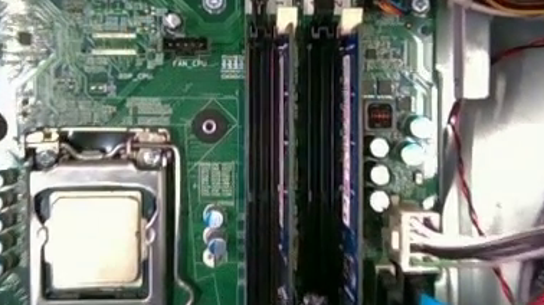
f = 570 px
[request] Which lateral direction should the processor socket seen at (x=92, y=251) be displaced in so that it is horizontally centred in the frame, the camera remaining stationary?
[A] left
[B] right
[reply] B
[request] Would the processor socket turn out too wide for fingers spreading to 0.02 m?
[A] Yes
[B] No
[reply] A
